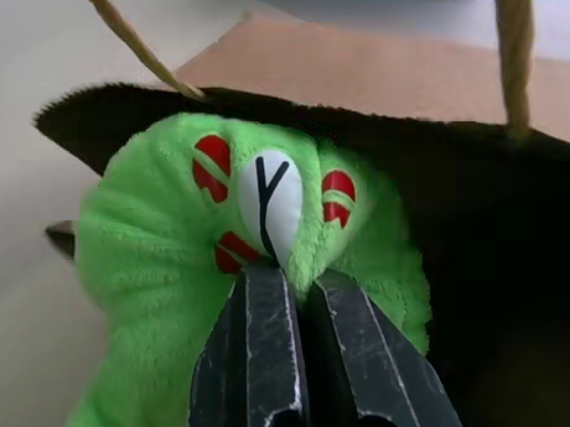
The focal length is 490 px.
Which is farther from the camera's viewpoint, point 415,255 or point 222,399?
point 415,255

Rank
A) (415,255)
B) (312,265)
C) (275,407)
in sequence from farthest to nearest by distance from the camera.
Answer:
1. (415,255)
2. (312,265)
3. (275,407)

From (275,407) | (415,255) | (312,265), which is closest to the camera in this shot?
(275,407)

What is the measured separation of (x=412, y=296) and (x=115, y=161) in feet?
0.257

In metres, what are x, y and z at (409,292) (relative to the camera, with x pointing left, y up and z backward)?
(-0.030, -0.019, -0.120)

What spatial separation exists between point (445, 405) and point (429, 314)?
0.061 m

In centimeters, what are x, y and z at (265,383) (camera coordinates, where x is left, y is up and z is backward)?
(0.2, -2.1, -6.0)

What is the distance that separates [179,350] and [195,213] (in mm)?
30

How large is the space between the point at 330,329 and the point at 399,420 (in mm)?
16

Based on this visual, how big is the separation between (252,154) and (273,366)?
0.049m

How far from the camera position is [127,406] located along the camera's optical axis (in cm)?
10.2

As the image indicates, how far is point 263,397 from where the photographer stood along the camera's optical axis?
58 millimetres

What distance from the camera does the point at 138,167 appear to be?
11.0cm

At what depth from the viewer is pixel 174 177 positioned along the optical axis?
106 millimetres

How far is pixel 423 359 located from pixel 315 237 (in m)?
0.032

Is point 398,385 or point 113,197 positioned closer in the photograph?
point 398,385

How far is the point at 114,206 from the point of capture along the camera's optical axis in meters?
0.111

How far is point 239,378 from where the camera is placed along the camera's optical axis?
2.39 inches

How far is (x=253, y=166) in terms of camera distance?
0.318 ft

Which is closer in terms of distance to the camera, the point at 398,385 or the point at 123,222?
the point at 398,385

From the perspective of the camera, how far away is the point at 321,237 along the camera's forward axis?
9.3 centimetres

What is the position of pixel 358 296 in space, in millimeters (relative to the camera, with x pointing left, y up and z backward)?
(-12, -13, -79)

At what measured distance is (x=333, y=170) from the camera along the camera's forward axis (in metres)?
0.103
